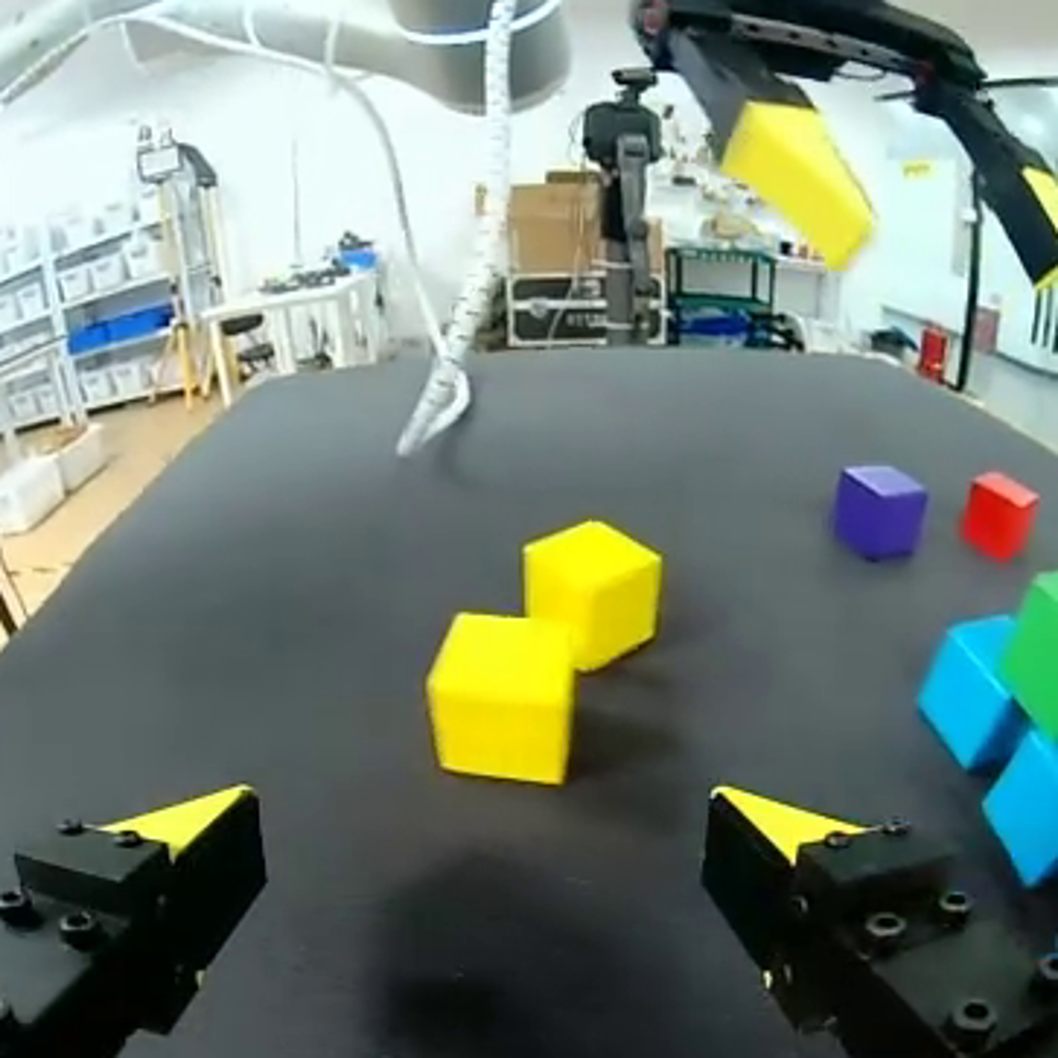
To bring the yellow cube at <502, 683> toward the purple cube at <878, 517>, should the gripper drag it leftward in the image? no
If the image is covered over from the bottom upward, is the purple cube at <878, 517> hidden before the yellow cube at <502, 683>? no
In a mirrored copy of the camera image, which side of the yellow cube at <502, 683> would the purple cube at <878, 517> appear on: right or left? left
When handing tools across in bottom-to-top image order, which of the purple cube at <878, 517> or the yellow cube at <502, 683> passes over last? the purple cube
If the purple cube at <878, 517> and the yellow cube at <502, 683> were towed in a line straight toward the camera, would the purple cube at <878, 517> be in front? no
